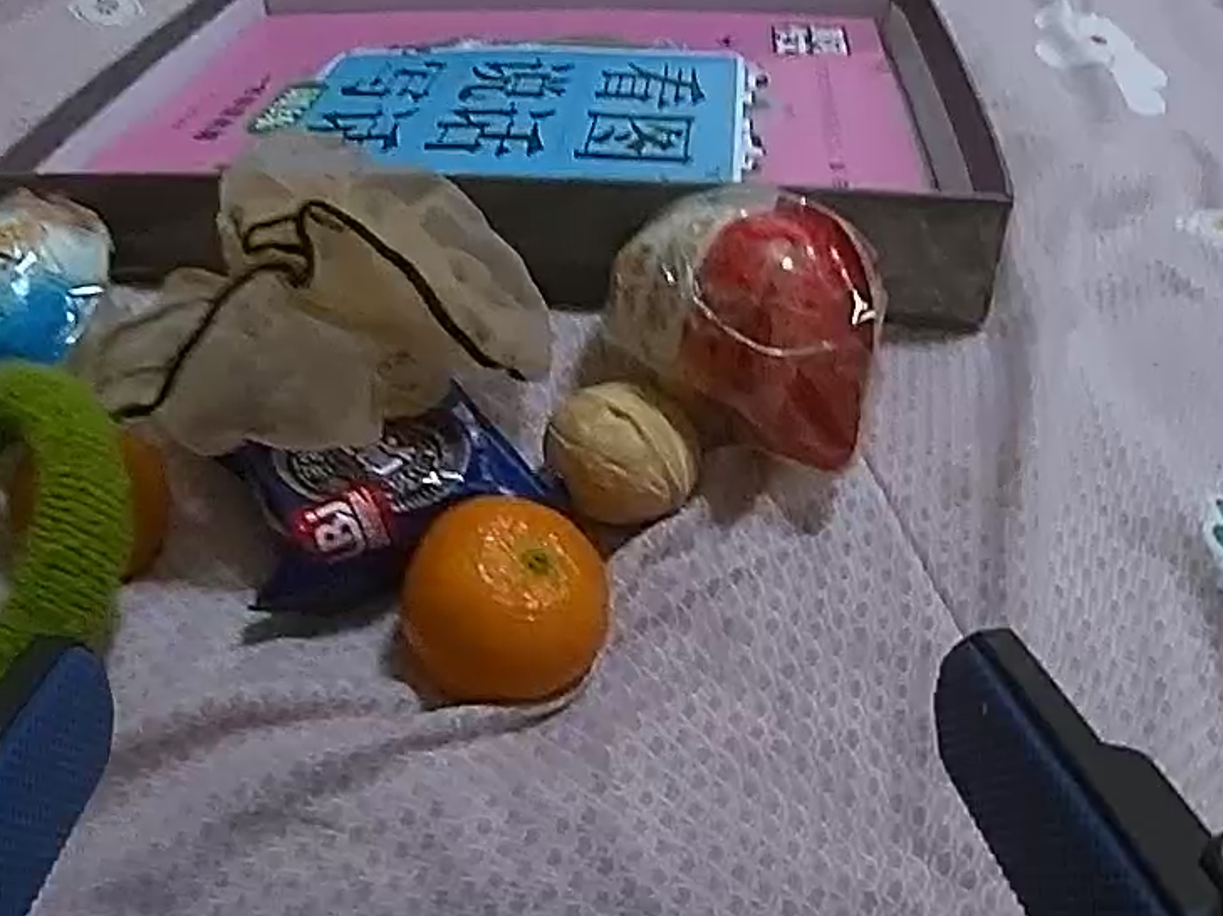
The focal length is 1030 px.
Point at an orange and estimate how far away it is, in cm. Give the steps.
Location: (507, 581)
Edge pixels: (403, 599), (606, 599)
Size in pixels = 606 - 403 = 203 px
Physical size ≈ 3.8 cm
Distance from the camera = focal length * physical size / size in pixels = 1030 * 3.8 / 203 = 19.3 cm
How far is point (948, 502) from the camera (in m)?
0.21
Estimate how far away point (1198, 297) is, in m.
0.27
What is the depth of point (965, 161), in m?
0.29
